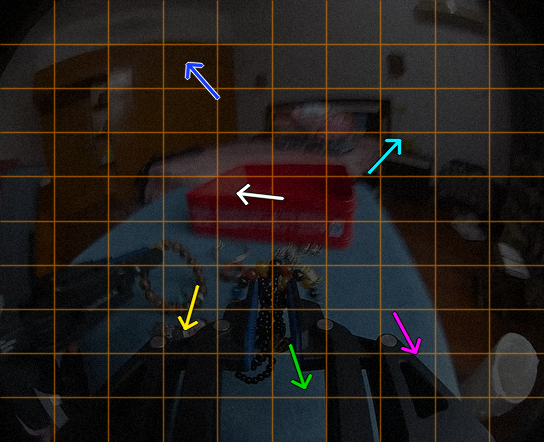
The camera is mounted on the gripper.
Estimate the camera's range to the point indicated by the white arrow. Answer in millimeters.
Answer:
About 470 millimetres.
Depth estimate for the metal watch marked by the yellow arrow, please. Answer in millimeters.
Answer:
It's 159 millimetres away.
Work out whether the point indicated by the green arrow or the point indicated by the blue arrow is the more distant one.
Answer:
The point indicated by the blue arrow is further.
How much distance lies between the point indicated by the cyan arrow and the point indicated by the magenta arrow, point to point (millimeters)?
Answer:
Around 2428 millimetres, point to point.
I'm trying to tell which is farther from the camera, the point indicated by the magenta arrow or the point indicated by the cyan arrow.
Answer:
The more distant is the point indicated by the cyan arrow.
